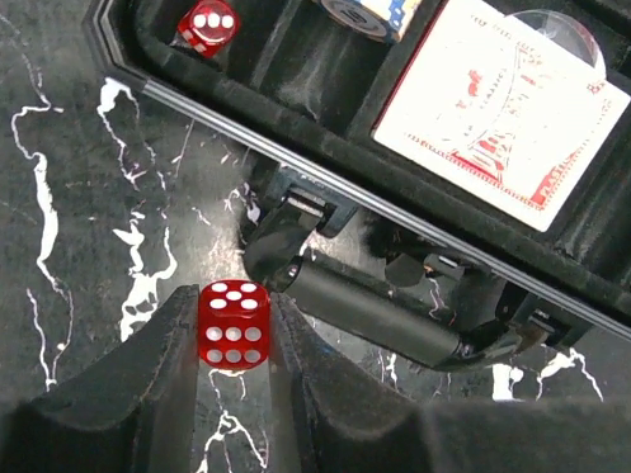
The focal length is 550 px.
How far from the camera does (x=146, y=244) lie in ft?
0.803

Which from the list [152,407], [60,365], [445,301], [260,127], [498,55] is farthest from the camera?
[445,301]

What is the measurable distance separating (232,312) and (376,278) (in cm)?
14.8

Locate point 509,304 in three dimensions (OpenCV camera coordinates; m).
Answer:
(0.082, 0.030, 0.249)

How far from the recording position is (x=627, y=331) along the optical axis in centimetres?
25.2

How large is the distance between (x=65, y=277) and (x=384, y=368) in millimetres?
166

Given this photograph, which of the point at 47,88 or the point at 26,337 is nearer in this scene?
the point at 47,88

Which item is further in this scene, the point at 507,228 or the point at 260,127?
the point at 507,228

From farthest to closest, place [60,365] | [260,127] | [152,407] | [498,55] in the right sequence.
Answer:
[60,365], [498,55], [260,127], [152,407]

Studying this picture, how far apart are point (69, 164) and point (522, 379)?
257 millimetres

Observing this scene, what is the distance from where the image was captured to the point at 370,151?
21.5cm

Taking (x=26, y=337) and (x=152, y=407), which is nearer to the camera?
(x=152, y=407)

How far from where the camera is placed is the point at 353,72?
0.765 ft

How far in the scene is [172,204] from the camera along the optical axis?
0.243 meters

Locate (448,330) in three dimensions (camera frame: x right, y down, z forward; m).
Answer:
(0.062, 0.044, 0.270)

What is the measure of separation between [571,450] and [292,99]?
21.1 centimetres

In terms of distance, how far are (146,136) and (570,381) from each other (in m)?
0.259

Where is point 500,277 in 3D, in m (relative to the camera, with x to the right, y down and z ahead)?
(0.073, 0.016, 0.231)

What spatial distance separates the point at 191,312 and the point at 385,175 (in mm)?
115

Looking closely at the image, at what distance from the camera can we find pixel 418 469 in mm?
41

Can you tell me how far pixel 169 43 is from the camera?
20.2 centimetres

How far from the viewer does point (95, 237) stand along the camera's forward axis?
0.783ft

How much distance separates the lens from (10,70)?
21.2cm
